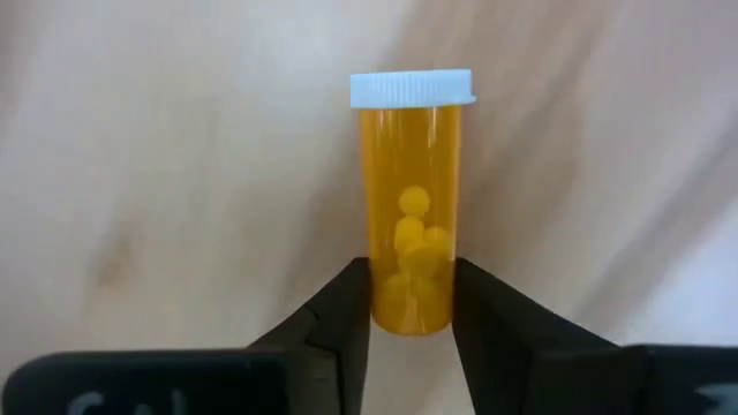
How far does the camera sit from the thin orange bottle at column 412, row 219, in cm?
8.4cm
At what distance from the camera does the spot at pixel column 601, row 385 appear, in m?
0.043m
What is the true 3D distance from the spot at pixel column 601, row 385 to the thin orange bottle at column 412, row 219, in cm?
4.8cm
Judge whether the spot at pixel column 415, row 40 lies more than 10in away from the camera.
No
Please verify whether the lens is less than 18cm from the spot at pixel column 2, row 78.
Yes
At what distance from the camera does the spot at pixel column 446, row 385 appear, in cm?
12.2cm
